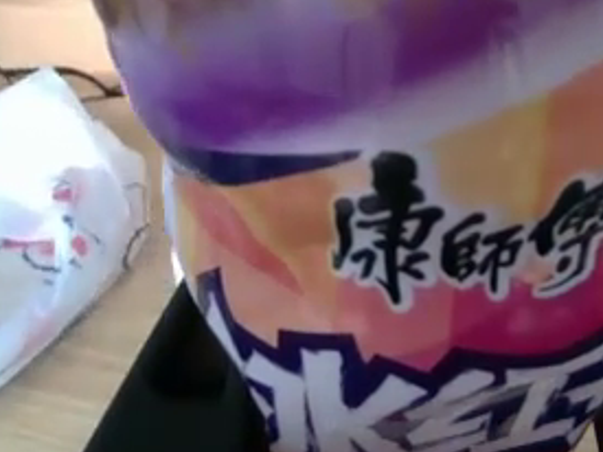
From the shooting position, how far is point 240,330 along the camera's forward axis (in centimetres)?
7.5

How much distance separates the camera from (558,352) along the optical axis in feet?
0.23

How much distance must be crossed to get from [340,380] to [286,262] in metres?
0.01

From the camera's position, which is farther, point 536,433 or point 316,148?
point 536,433

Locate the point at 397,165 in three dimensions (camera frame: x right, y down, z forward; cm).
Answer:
(0.8, -0.5, 5.7)

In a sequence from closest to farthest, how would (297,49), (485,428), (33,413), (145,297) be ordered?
(297,49) < (485,428) < (33,413) < (145,297)

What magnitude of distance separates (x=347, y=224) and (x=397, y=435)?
0.03 m

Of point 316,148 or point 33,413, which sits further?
point 33,413

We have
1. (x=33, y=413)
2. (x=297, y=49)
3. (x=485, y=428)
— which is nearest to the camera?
(x=297, y=49)

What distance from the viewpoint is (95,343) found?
0.38m

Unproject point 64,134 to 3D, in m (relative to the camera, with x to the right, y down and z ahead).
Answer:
(-0.152, -0.058, 0.477)

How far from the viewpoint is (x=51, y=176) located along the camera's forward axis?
0.48m

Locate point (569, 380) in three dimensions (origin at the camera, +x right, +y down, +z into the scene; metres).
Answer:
(0.028, 0.017, 0.074)

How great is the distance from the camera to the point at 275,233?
0.211 ft

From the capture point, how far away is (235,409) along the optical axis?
3.22 inches

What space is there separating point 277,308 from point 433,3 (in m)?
0.03

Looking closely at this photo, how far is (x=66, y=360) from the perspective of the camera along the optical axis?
37.3 cm

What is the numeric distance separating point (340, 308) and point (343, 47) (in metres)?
0.03

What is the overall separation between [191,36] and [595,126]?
32 mm

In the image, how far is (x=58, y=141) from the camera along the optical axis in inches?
18.93

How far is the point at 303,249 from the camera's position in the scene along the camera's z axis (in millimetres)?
64

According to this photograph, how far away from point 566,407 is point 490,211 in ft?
0.10

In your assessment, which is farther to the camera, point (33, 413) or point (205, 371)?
point (33, 413)
